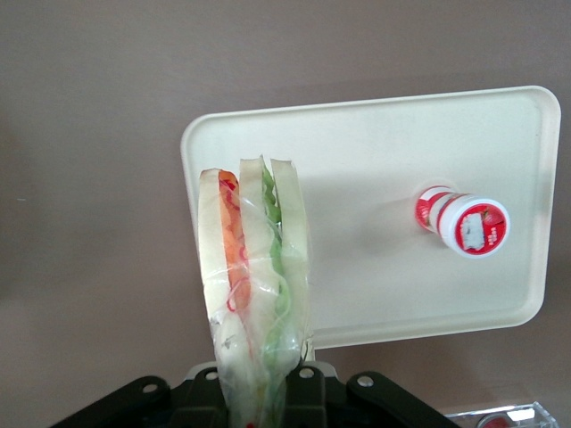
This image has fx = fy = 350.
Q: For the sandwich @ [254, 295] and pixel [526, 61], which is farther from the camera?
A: That would be pixel [526, 61].
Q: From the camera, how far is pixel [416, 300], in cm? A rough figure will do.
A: Maybe 40 centimeters.
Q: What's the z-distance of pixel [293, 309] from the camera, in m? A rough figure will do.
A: It's about 0.13 meters away.
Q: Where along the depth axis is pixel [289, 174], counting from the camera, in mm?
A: It's roughly 172 millimeters from the lens.
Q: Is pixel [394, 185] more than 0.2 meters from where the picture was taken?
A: yes
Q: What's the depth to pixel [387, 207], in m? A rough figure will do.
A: The depth is 0.37 meters.
